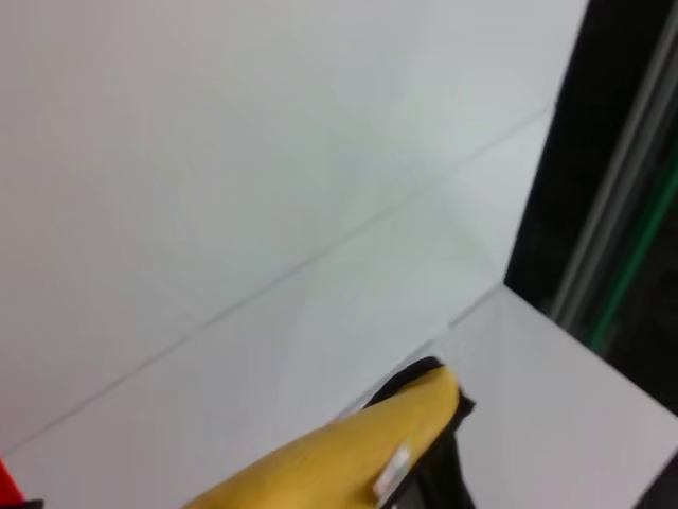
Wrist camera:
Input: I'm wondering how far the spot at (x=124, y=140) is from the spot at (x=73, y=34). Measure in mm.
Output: It comes to 84 millimetres.
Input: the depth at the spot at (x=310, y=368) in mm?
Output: Maybe 848 millimetres.
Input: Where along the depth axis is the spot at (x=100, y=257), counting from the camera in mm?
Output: The camera is 496 millimetres from the spot at (x=100, y=257).
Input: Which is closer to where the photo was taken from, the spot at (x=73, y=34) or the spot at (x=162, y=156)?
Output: The spot at (x=73, y=34) is nearer.
